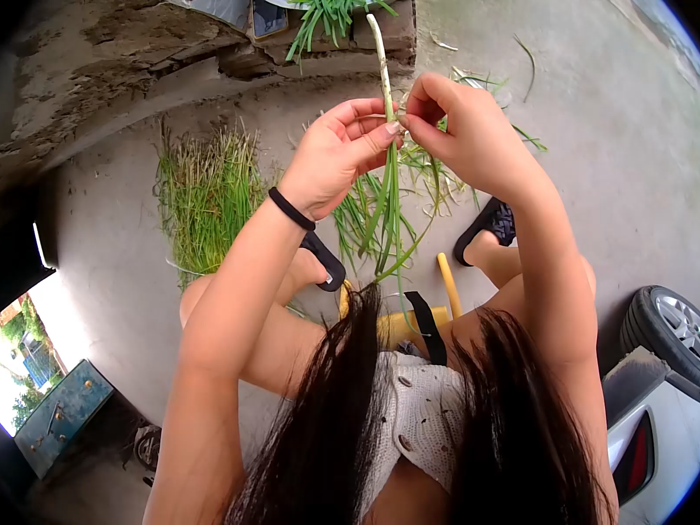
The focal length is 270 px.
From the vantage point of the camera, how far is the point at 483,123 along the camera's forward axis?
0.145 meters

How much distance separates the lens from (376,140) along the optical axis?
209 mm

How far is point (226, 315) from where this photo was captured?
22.6cm

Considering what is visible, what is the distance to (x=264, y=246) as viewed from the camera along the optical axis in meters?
0.219

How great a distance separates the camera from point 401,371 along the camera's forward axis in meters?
0.289

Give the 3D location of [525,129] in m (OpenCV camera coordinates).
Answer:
(0.462, -0.346, 0.528)

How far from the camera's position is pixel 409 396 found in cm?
24.8

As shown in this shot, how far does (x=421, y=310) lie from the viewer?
1.607ft

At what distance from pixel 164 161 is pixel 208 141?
0.246 m

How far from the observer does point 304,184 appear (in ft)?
0.677

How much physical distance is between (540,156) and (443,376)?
63.3 centimetres

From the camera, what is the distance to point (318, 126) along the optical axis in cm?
21.0

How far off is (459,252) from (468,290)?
0.623 feet

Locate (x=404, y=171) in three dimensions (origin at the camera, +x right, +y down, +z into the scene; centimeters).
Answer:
(13.9, -23.1, 64.6)

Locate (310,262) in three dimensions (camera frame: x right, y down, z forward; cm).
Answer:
(-9.7, -0.1, 65.1)
